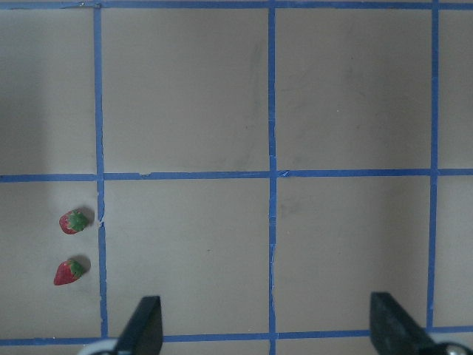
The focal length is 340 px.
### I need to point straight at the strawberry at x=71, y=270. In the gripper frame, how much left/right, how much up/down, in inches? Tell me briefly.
Go 9.6 inches to the left and 3.9 inches down.

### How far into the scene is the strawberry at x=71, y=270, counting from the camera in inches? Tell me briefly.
Looks like 18.5 inches.

